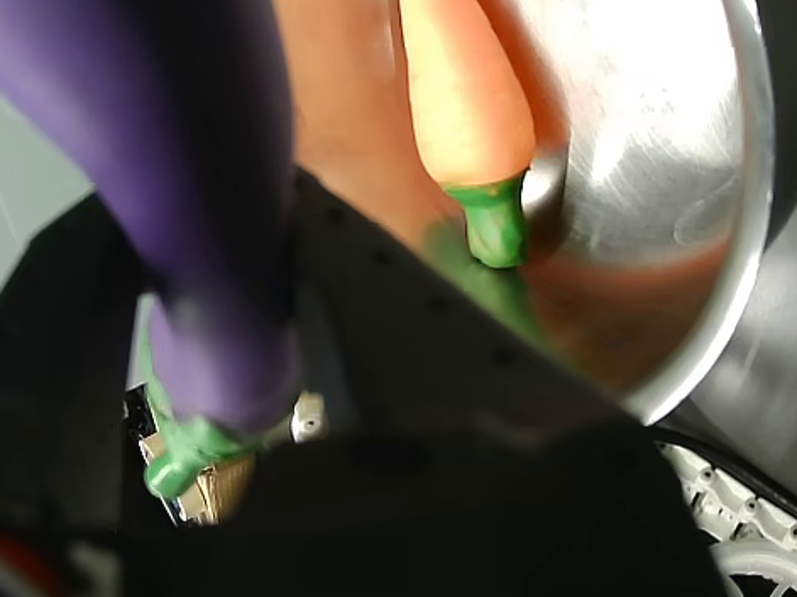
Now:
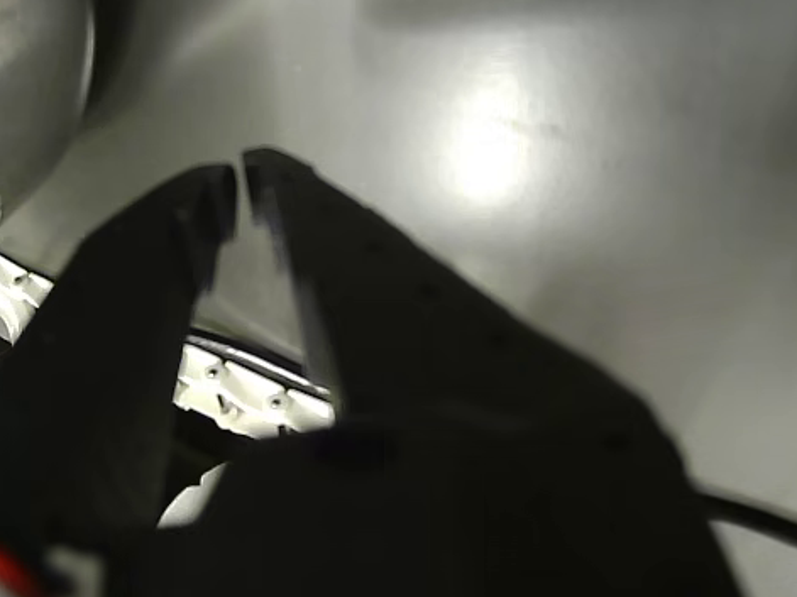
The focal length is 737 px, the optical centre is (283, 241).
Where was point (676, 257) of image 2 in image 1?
out of view
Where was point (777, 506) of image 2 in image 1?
out of view
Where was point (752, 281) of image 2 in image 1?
out of view
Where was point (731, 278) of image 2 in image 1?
out of view
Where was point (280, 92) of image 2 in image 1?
out of view
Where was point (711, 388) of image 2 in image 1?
out of view
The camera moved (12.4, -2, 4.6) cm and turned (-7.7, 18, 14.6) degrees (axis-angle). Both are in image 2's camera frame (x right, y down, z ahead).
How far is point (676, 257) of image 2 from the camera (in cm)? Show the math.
In image 1: out of view, so can't triangulate
Depth by eye ≈ 12.5 cm
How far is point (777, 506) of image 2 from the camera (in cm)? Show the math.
In image 1: out of view, so can't triangulate
Depth by eye ≈ 14.7 cm
